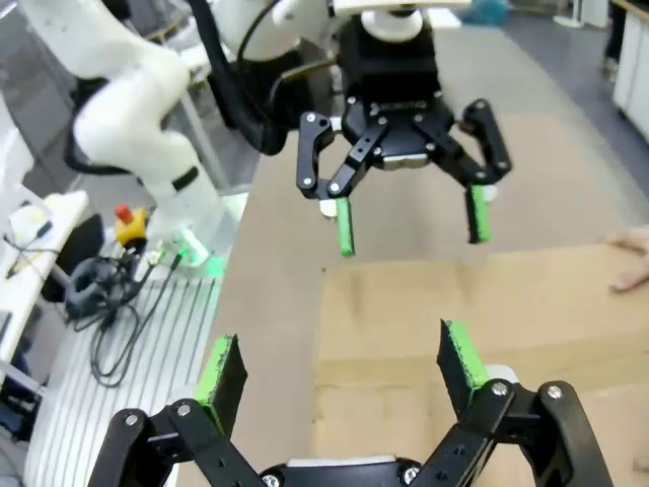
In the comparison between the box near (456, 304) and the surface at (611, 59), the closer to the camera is the box near (456, 304).
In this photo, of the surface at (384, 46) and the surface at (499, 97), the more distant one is the surface at (499, 97).
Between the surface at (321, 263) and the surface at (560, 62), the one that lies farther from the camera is the surface at (560, 62).
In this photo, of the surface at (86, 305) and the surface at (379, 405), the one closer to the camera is the surface at (379, 405).
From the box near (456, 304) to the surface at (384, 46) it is 8.3 inches.
